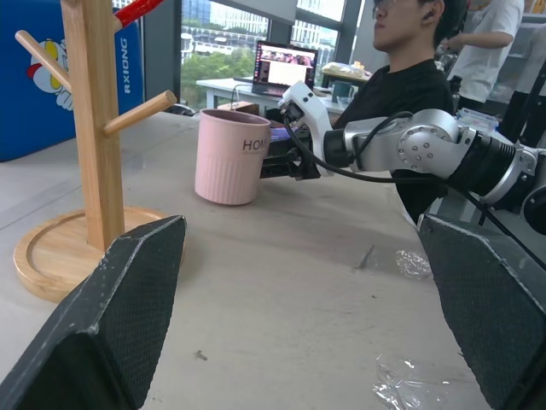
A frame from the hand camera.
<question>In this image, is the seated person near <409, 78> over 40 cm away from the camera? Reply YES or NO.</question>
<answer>YES</answer>
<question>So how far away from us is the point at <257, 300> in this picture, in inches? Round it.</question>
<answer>Roughly 10 in</answer>
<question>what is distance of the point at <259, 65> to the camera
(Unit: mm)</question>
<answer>Roughly 1463 mm</answer>
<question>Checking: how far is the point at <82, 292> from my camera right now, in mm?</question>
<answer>Roughly 62 mm</answer>
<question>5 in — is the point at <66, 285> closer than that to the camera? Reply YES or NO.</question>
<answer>NO</answer>
